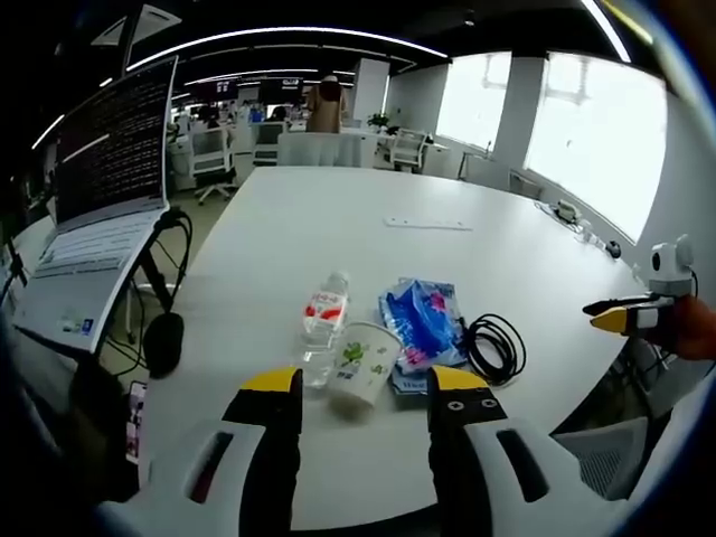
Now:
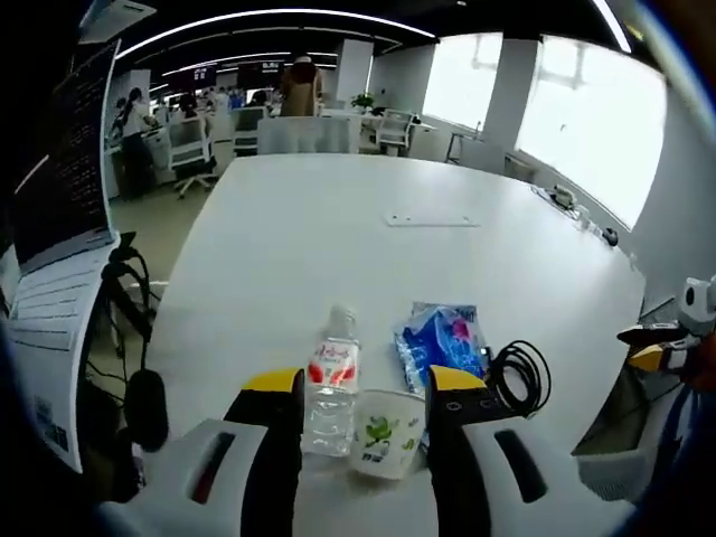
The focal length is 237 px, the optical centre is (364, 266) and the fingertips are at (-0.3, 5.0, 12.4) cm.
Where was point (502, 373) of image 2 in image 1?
[475, 341]
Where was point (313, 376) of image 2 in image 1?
[307, 312]
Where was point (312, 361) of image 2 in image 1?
[309, 303]
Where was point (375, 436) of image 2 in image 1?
[349, 357]
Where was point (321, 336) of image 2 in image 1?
[318, 290]
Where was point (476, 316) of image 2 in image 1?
[453, 293]
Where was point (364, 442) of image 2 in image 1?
[340, 363]
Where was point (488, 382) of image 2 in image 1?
[460, 346]
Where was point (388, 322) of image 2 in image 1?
[377, 294]
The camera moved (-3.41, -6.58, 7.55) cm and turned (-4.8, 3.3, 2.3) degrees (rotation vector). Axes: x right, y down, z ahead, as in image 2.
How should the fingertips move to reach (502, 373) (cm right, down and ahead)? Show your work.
In image 1: (475, 341)
Lens distortion: too large to triangulate
Depth ≈ 24.4 cm
Right of the camera ≈ 17.8 cm
Down from the camera ≈ 13.7 cm
Offset = (right, down, depth) - fingertips = (17.8, 13.7, 24.4) - (-0.3, 5.0, 12.4) = (18.1, 8.7, 12.0) cm
Between the fingers? no
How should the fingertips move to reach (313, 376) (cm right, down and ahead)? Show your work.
In image 1: (307, 312)
Lens distortion: too large to triangulate
Depth ≈ 19.9 cm
Right of the camera ≈ -4.7 cm
Down from the camera ≈ 10.2 cm
Offset = (right, down, depth) - fingertips = (-4.7, 10.2, 19.9) - (-0.3, 5.0, 12.4) = (-4.4, 5.2, 7.5) cm
Between the fingers? no
